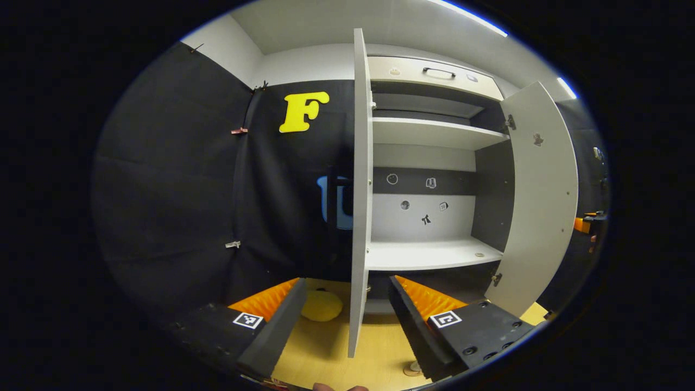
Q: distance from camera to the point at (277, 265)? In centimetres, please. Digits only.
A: 95.6
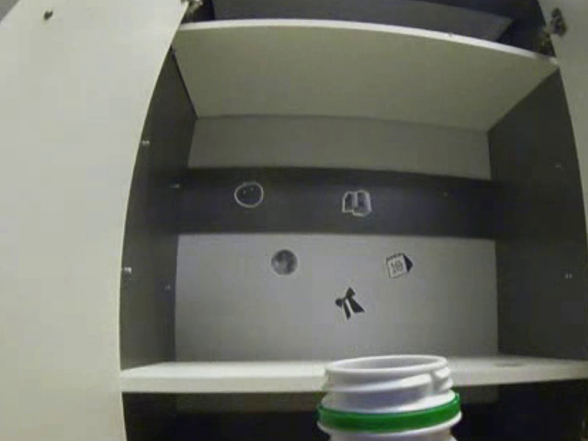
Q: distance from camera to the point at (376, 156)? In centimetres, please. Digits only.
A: 74.3
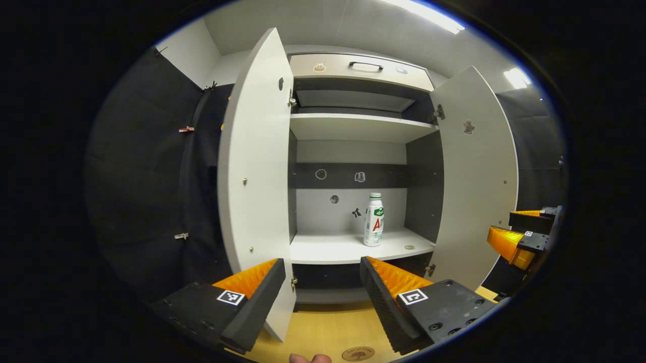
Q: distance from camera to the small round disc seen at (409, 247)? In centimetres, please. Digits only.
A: 43.9
